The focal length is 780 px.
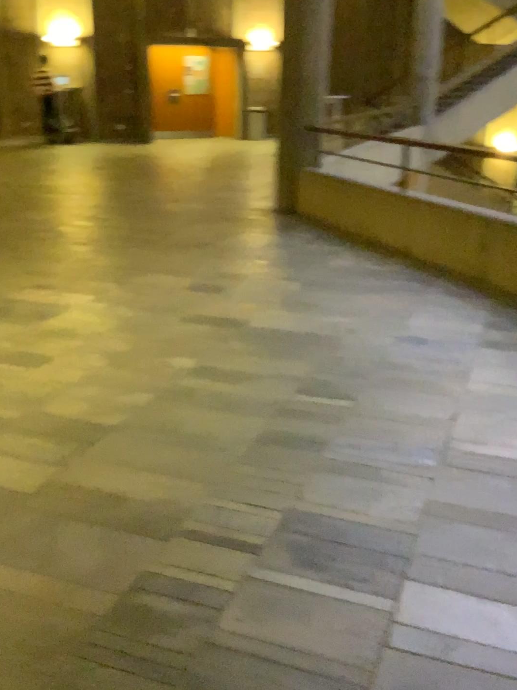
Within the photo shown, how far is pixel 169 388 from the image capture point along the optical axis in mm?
3681

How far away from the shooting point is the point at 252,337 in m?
4.38

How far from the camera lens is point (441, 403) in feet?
11.8

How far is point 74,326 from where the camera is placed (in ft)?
14.7

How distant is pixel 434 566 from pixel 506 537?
0.32 meters

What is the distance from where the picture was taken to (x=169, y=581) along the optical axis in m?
2.30

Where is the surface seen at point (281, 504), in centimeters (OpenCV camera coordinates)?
(8, 56, 273)

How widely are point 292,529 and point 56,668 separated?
92 cm

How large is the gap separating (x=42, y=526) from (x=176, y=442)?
74 cm

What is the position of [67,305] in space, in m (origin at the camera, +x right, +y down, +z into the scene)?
(-1.19, -0.25, 4.83)

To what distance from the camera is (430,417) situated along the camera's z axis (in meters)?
3.46

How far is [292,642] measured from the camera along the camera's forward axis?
2069mm

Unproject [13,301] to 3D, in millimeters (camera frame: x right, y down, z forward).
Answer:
(-1550, -275, 4876)

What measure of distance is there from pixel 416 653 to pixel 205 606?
0.59 meters

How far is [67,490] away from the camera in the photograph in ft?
9.10

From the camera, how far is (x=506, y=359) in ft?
13.7
